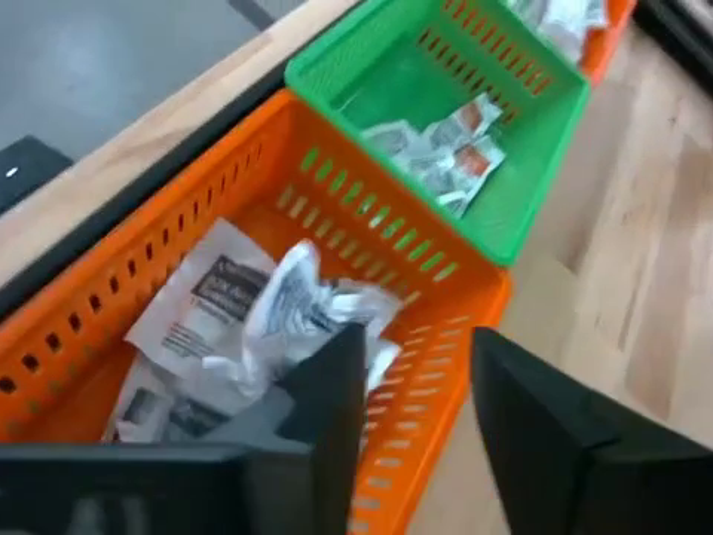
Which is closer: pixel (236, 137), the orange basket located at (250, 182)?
Pixel (236, 137)
